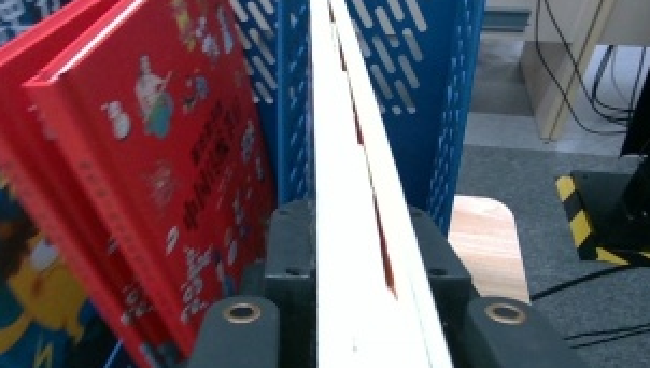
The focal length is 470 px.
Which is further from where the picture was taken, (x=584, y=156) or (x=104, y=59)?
(x=584, y=156)

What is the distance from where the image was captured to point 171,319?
0.21 meters

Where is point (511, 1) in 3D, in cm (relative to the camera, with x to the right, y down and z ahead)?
(50.7, -49.9, 132.2)

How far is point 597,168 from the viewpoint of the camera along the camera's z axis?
1.45 meters

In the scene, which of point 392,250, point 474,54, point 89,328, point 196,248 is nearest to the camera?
point 392,250

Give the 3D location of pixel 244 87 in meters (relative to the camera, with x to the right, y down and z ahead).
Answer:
(-0.054, -0.064, 0.312)

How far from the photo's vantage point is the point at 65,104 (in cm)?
13.8

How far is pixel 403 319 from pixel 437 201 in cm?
22.1

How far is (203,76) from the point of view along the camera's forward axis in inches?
9.56

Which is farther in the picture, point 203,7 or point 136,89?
point 203,7

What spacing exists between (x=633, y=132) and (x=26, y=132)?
4.364 feet

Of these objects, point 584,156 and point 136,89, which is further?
point 584,156

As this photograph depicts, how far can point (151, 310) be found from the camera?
22.6cm

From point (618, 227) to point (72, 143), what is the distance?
1.36m

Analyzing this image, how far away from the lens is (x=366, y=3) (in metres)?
0.29

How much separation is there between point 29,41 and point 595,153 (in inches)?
64.86

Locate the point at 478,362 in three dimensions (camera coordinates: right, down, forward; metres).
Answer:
(0.022, 0.026, 0.066)

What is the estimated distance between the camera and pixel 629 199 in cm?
126.6

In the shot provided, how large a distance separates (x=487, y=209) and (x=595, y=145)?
4.302 ft

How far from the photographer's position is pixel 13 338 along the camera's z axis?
22.8 cm

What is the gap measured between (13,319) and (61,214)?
10.4 centimetres

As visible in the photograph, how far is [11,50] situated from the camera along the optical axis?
0.15m

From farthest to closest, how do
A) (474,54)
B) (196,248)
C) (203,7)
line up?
1. (203,7)
2. (196,248)
3. (474,54)
